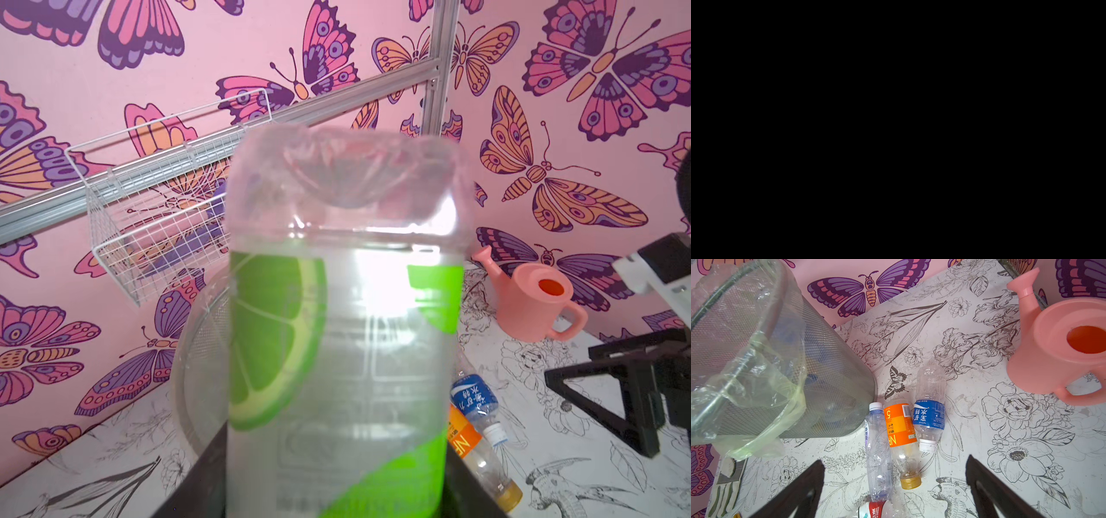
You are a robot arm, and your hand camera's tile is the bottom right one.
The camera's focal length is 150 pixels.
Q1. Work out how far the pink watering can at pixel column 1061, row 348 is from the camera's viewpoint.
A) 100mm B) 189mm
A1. B) 189mm

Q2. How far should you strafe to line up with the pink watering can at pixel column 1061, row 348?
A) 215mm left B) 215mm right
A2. B) 215mm right

